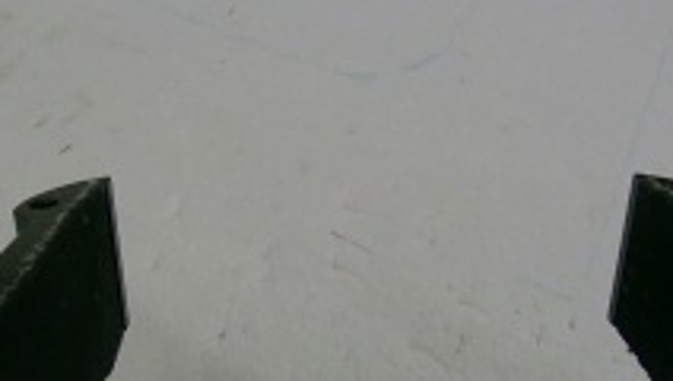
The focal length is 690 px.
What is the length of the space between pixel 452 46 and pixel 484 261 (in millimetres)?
99

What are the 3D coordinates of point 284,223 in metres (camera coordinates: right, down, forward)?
(-0.014, 0.009, 0.187)

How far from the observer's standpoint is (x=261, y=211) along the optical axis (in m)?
0.190

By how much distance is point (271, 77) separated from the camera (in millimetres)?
232

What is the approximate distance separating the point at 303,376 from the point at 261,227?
0.047 metres

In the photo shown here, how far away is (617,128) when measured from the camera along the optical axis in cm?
22.8

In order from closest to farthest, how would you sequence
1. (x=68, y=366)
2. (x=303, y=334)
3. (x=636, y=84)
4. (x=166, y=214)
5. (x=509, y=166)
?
(x=68, y=366) < (x=303, y=334) < (x=166, y=214) < (x=509, y=166) < (x=636, y=84)

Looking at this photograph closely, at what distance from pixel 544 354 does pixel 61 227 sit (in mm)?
119

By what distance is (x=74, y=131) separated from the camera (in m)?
0.207

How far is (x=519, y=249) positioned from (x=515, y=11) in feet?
0.396

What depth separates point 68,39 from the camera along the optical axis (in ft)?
0.782

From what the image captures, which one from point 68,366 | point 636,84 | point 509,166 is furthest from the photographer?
point 636,84

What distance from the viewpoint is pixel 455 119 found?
0.224m

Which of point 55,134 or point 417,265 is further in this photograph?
point 55,134

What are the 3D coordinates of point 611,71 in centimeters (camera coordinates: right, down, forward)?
(9.6, -4.1, 24.9)

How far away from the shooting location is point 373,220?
19.1 centimetres

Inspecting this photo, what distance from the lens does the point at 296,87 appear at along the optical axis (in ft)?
0.752

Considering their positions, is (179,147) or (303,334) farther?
(179,147)

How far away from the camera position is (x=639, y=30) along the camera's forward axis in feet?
0.888

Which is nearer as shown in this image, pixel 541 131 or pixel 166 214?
pixel 166 214

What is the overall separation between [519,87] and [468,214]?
65mm

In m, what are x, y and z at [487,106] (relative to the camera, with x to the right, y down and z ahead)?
(0.049, -0.027, 0.231)

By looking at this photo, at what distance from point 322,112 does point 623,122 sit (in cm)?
9.8
